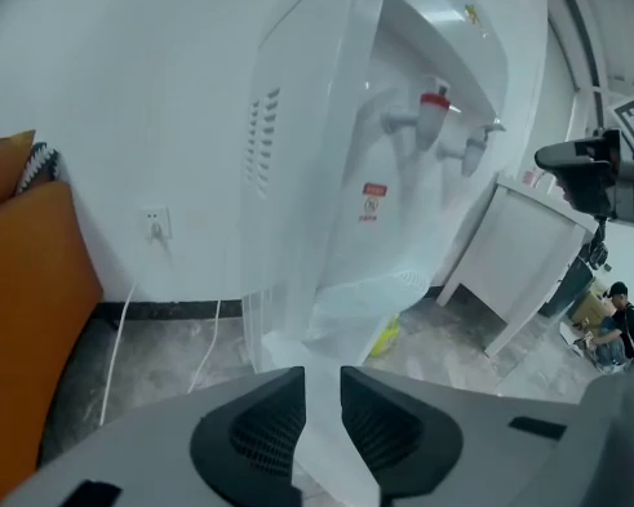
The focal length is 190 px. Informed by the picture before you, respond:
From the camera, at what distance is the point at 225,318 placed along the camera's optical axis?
701 millimetres

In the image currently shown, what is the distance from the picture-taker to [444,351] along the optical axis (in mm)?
745

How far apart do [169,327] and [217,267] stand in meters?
0.320

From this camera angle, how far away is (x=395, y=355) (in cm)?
69.5

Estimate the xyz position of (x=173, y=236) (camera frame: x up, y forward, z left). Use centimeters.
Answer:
(5.6, 50.7, 41.9)

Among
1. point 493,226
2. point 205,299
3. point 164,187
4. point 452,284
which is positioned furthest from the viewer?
point 452,284

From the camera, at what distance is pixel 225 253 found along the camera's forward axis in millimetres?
585

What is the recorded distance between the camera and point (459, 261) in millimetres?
999

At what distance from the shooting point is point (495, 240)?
0.794 m

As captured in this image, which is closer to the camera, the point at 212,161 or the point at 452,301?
the point at 212,161

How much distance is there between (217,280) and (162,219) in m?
0.260

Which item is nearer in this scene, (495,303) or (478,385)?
(478,385)

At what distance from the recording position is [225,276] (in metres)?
0.624

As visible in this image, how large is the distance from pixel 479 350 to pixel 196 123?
4.852 feet

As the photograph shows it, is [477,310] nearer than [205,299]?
No

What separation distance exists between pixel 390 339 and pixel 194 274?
0.738 m

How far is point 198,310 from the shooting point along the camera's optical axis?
65.1 centimetres

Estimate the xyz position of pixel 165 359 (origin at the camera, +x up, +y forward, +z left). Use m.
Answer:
(-0.338, 0.503, 0.508)

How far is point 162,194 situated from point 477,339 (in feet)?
4.986

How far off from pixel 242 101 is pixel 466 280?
1.282 metres

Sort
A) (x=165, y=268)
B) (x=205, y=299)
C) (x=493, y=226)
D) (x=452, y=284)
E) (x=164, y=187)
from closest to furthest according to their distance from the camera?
(x=164, y=187) < (x=165, y=268) < (x=205, y=299) < (x=493, y=226) < (x=452, y=284)

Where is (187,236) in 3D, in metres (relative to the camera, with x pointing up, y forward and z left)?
(0.055, 0.520, 0.378)

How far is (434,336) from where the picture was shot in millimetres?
821
